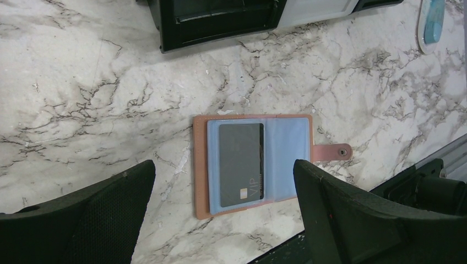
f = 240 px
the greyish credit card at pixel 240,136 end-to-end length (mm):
85
